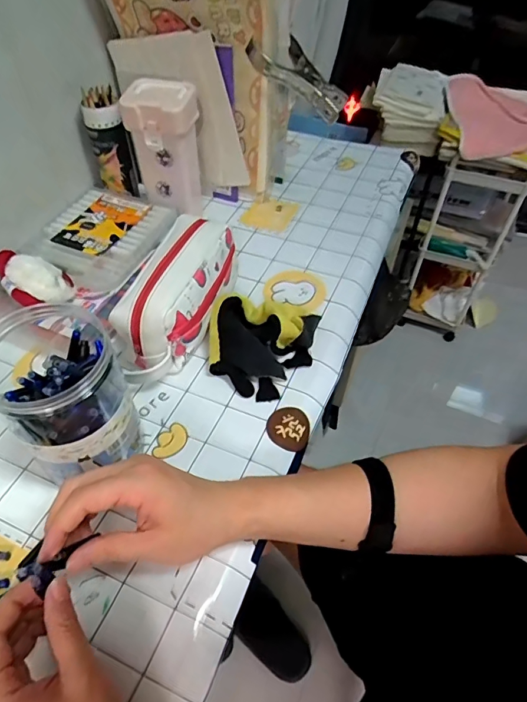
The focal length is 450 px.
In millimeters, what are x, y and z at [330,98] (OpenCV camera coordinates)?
(88, -335, 632)

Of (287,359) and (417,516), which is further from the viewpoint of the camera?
(287,359)

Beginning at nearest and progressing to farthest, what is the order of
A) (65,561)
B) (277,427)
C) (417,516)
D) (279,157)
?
(65,561) < (417,516) < (277,427) < (279,157)

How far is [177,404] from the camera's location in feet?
1.559

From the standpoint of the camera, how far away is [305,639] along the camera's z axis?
0.942 meters

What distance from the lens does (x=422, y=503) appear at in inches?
15.17

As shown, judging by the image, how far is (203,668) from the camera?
1.062 ft

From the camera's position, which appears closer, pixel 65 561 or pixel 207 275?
pixel 65 561

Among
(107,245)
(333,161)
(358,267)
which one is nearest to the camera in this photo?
(107,245)

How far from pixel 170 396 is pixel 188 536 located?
7.31 inches

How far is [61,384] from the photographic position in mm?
352

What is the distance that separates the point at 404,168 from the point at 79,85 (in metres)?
0.522

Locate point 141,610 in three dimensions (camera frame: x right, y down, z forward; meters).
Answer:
(-0.098, 0.209, 0.341)

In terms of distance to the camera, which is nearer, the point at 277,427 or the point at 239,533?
the point at 239,533

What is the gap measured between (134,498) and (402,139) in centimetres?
130.0

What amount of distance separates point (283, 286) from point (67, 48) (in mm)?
387

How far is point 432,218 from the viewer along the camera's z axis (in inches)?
56.06

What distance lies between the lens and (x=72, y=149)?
0.610 m

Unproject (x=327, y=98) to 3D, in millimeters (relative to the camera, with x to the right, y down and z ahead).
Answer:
(83, -332, 625)

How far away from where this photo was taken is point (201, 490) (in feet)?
1.122

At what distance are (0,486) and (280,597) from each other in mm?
783

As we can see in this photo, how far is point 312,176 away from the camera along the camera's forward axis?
2.593 ft

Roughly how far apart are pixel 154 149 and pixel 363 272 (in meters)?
0.316
